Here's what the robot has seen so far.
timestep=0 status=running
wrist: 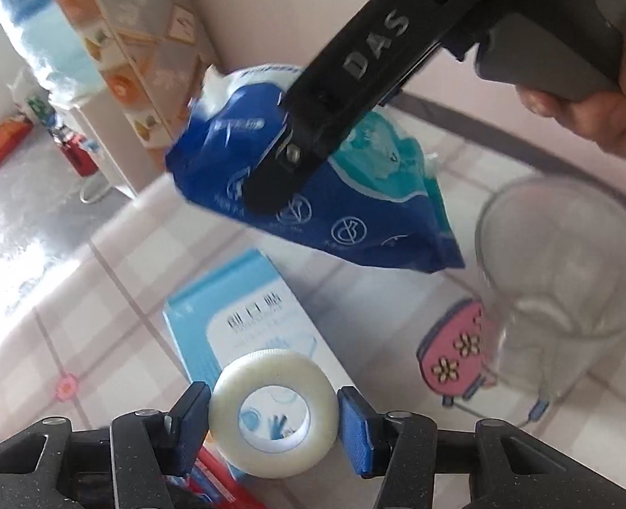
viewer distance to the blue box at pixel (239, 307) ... 23cm
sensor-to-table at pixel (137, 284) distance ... 28cm
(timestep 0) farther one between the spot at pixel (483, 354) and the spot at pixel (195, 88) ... the spot at pixel (195, 88)
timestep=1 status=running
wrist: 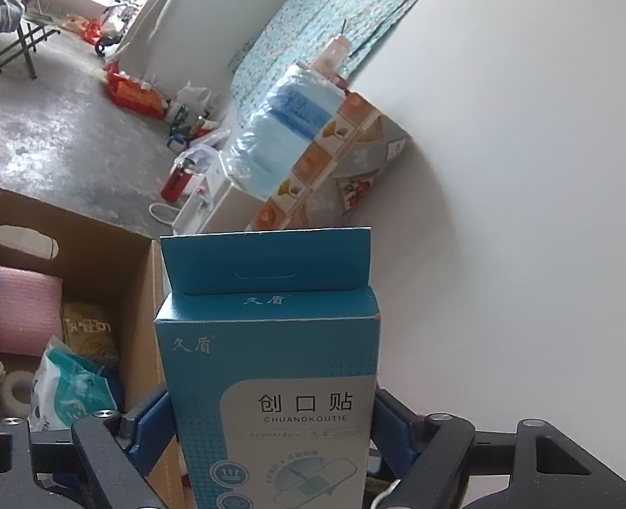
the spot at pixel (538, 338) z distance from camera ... 66cm
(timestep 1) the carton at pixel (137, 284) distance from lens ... 42cm
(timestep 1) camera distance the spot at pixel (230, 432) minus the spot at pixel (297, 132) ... -105cm
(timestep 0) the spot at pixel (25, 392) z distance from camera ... 25cm
